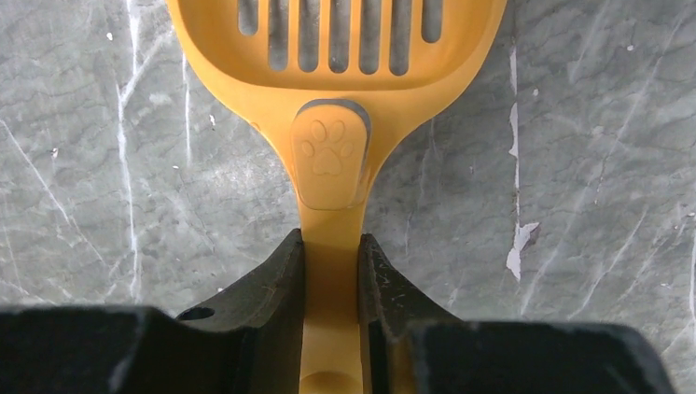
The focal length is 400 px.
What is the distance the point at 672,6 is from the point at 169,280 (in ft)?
0.812

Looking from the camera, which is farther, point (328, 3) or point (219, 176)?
point (219, 176)

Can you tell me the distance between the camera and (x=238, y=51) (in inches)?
5.38

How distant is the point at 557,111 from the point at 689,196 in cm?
7.4

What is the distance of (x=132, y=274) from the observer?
0.209 m

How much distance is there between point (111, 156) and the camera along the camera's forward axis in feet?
0.595

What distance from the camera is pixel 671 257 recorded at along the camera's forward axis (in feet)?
0.608

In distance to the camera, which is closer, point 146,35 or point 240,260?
point 146,35

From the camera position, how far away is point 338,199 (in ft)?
0.390

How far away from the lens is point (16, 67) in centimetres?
16.7

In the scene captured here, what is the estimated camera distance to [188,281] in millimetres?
208

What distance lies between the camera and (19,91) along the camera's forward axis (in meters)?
0.171

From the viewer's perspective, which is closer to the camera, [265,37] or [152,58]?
[265,37]

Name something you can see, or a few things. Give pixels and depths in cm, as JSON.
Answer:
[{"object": "yellow scoop", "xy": [331, 49], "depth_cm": 14.9}]

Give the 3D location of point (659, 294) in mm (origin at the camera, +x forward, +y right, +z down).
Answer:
(194, 153, 48)

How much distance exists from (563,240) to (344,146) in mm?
130

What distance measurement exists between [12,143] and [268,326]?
0.179 metres

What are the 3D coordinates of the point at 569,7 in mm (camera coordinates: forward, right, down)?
(145, 82, -70)
